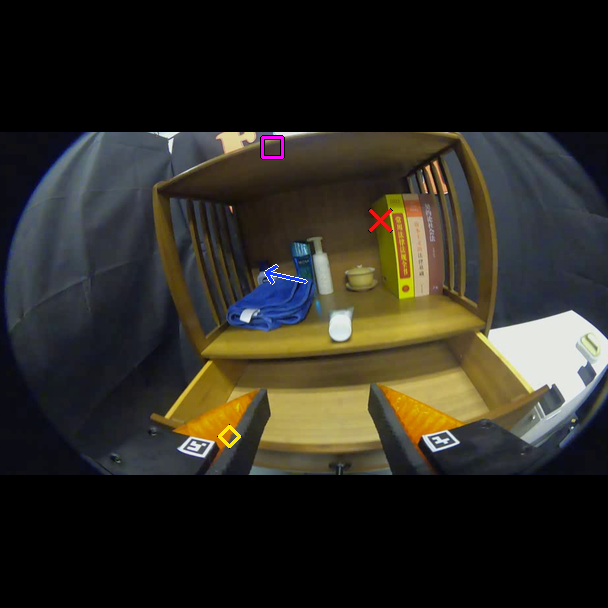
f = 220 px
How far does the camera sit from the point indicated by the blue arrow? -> Approx. 0.634m
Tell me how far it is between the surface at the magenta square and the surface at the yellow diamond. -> Approx. 0.391m
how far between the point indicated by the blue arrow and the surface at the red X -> Approx. 0.363m
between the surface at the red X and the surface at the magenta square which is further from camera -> The surface at the red X
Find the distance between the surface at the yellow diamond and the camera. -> Approx. 0.081m
